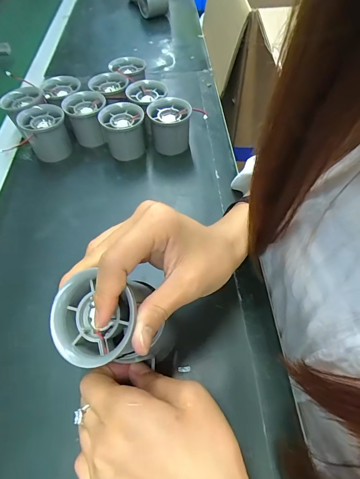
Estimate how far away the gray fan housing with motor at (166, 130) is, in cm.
38.5
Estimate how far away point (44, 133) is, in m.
0.352
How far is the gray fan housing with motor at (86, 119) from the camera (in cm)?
39.5
